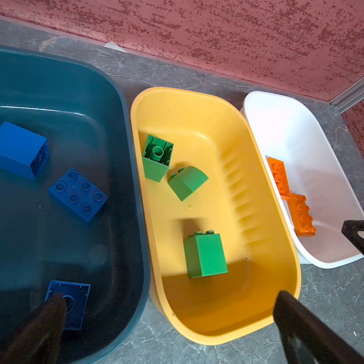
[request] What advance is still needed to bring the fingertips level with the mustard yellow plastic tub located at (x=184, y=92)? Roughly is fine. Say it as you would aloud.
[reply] Twenty-two centimetres
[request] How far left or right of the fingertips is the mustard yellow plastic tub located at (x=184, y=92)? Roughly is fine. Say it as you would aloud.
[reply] Two centimetres right
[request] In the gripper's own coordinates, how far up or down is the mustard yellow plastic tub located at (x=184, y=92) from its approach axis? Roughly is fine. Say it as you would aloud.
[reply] Six centimetres up
